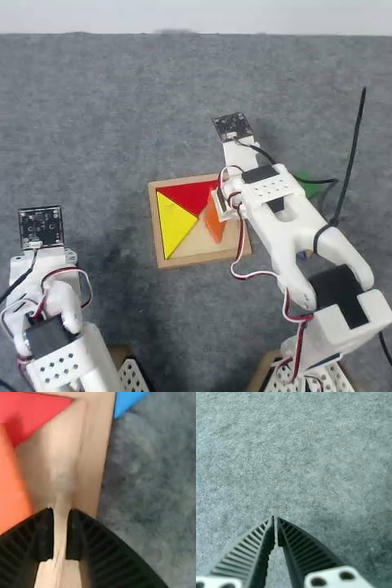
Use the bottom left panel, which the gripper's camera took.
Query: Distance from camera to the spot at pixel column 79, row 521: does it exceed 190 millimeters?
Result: Nope
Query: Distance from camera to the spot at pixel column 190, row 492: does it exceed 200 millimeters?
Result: Nope
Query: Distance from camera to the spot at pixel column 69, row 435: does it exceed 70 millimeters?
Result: Yep
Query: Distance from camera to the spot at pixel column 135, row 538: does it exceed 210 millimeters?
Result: Nope
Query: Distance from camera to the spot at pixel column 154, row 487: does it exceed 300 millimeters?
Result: Nope
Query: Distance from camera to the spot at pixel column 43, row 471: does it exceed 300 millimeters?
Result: Nope
